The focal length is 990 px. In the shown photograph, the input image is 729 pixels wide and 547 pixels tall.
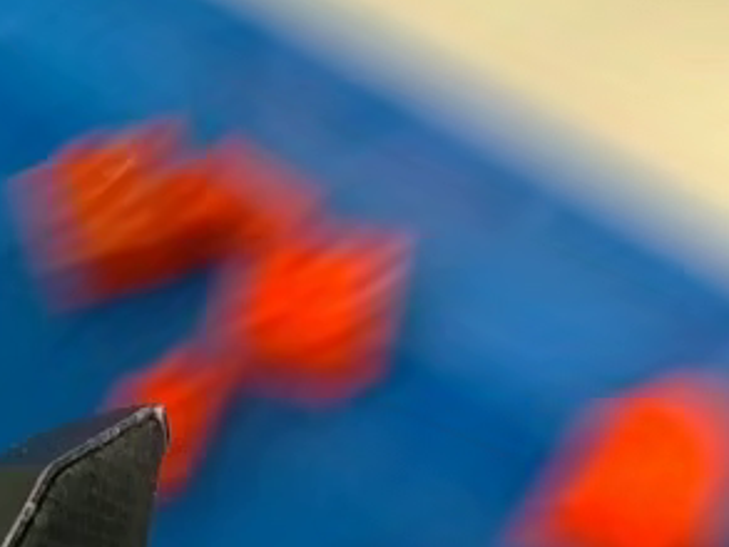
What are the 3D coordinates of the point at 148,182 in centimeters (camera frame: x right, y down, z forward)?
(-5.1, -2.1, 23.3)

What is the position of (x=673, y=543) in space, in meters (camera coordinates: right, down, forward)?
(0.060, 0.052, 0.187)

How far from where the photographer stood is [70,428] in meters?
0.091

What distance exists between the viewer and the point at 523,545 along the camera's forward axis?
19.6 centimetres

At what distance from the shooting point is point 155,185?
233mm

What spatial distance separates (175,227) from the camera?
0.231 m

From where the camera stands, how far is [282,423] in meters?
0.214

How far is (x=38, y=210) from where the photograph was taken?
0.790 feet

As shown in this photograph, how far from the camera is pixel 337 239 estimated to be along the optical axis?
0.238m

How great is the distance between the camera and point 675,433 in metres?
0.201

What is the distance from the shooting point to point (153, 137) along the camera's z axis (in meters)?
0.253
